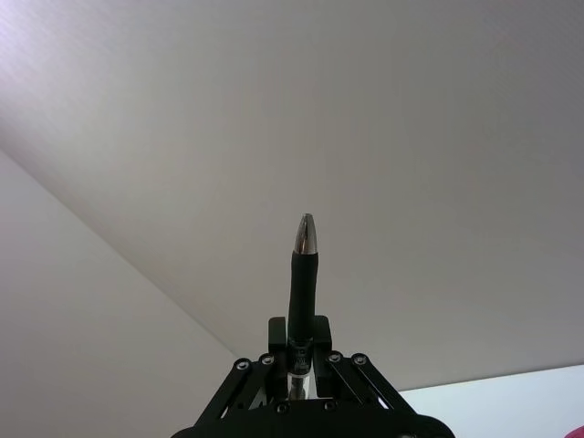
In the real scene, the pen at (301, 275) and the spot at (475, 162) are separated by 18.5 centimetres, point to point.
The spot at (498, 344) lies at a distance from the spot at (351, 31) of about 32.7 centimetres.
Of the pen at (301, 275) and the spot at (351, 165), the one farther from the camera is the spot at (351, 165).
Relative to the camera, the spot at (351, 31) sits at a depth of 24.7 centimetres.
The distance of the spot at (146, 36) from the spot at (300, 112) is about 17.6 centimetres.
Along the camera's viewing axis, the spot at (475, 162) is 26.0 centimetres out.
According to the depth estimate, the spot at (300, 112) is 31.2 centimetres from the camera.
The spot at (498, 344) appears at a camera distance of 36.0 centimetres.
